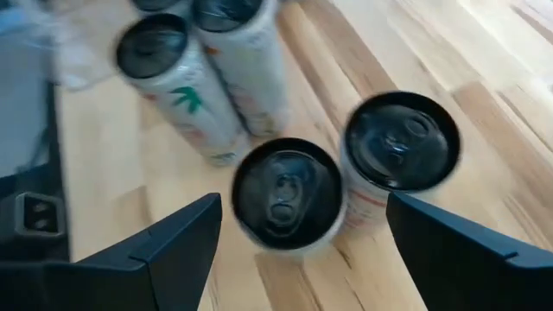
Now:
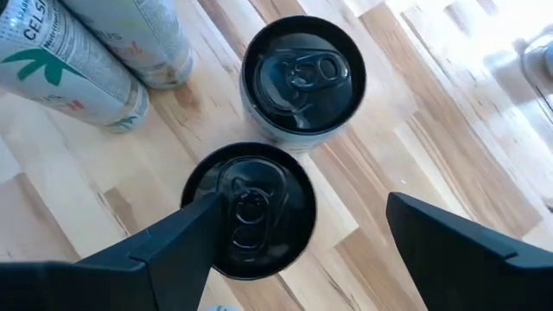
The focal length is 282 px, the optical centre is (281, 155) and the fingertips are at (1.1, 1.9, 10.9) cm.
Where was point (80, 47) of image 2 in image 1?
[214, 92]
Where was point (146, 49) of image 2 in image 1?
[257, 100]
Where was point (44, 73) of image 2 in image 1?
[187, 105]
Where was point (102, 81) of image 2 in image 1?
[220, 120]
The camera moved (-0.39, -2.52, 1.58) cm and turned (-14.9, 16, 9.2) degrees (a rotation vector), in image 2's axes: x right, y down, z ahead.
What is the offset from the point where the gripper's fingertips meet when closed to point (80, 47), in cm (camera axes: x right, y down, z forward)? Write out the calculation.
Same point in image 1: (214, 92)
Lens distortion: small
With the camera's turn undone = (214, 92) rotated by (14.9, -16, -9.2) degrees = (91, 16)
Parallax in y = 16 - 47 = -31 px
Pixels from centre = 16 - 155 = -139 px
Depth = (focal length * move down - pixels from centre * move ahead) / parallax = (282 * (-2.52) - (-139) * 1.58) / (-31) = (-710.64 - (-219.62)) / (-31) = -491.02 / (-31) = 15.8 cm
Right of the camera = (x - centre x) * depth / focal length = (80 - 281) * 15.8 / 282 = -11.3 cm
Down from the camera = (y - centre y) * depth / focal length = (47 - 155) * 15.8 / 282 = -6.1 cm
Offset = (right, down, depth) - fingertips = (-11.3, -6.1, 15.8) - (1.1, 1.9, 10.9) = (-12.4, -8.0, 4.9) cm
Between the fingers? no
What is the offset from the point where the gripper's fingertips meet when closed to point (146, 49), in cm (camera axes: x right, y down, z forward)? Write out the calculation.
Same point in image 1: (257, 100)
Lens distortion: small
With the camera's turn undone = (257, 100) rotated by (14.9, -16, -9.2) degrees = (150, 23)
Parallax in y = 23 - 49 = -26 px
Pixels from centre = 23 - 155 = -132 px
Depth = (focal length * move down - pixels from centre * move ahead) / parallax = (282 * (-2.52) - (-132) * 1.58) / (-26) = (-710.64 - (-208.56)) / (-26) = -502.08 / (-26) = 19.3 cm
Right of the camera ~ -9.4 cm
Down from the camera ~ -7.3 cm
Offset = (right, down, depth) - fingertips = (-9.4, -7.3, 19.3) - (1.1, 1.9, 10.9) = (-10.5, -9.2, 8.4) cm
Between the fingers? no
